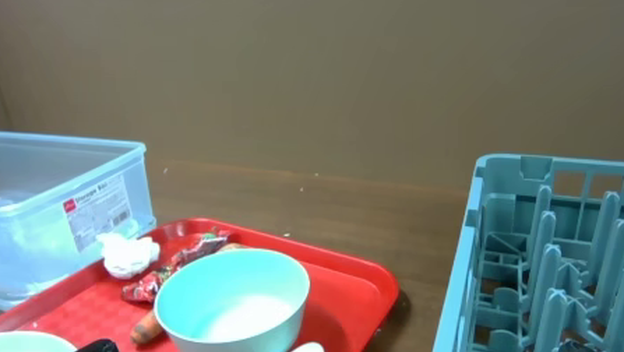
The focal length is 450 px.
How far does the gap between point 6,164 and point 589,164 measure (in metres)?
0.721

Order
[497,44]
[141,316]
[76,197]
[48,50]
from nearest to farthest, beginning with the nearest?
[141,316]
[76,197]
[497,44]
[48,50]

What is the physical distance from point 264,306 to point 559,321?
23.7 centimetres

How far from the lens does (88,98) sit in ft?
2.751

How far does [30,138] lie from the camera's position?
1.997 ft

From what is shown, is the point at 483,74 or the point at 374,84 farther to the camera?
the point at 374,84

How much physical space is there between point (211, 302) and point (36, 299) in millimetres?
164

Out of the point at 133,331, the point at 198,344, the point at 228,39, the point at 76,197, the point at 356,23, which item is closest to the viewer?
the point at 198,344

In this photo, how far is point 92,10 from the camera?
2.499 feet

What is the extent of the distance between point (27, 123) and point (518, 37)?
0.908 meters

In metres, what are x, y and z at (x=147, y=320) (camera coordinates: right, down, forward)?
(-0.134, 0.118, 0.371)

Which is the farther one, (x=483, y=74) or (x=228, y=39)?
(x=228, y=39)

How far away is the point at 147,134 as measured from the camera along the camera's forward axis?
81.4 cm

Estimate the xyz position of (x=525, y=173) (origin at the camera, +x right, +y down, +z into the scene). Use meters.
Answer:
(0.208, -0.002, 0.429)

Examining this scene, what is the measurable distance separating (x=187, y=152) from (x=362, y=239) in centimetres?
40.8

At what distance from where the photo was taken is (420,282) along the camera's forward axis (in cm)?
42.3

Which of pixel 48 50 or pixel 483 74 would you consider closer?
pixel 483 74

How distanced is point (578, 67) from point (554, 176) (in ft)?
0.553

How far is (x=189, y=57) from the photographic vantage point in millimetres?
722

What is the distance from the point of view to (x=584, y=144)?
0.534 meters

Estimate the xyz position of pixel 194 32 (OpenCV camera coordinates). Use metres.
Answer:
(-0.175, -0.214, 0.700)

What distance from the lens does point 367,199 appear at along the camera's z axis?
1.972ft

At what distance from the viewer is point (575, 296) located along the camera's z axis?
0.354 meters
